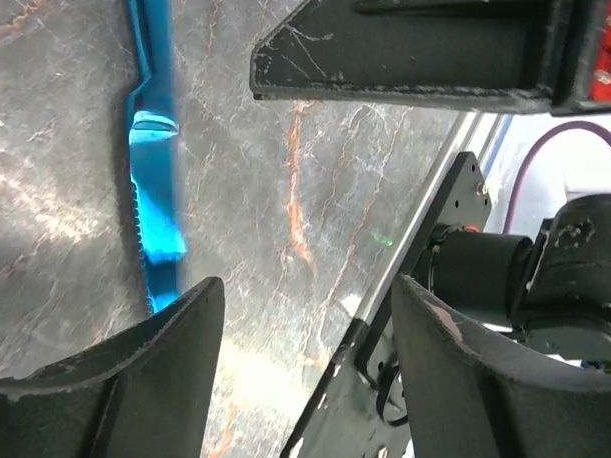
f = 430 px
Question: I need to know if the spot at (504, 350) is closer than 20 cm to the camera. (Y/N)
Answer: Y.

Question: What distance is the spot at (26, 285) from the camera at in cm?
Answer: About 13.9 cm.

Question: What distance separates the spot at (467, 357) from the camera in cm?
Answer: About 8.0 cm.

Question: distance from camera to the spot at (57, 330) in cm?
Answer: About 14.7 cm.

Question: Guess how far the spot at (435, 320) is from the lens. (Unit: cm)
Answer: About 10.1 cm.

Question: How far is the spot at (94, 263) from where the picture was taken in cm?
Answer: About 15.4 cm.

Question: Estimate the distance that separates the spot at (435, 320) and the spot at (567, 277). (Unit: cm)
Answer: About 15.6 cm.

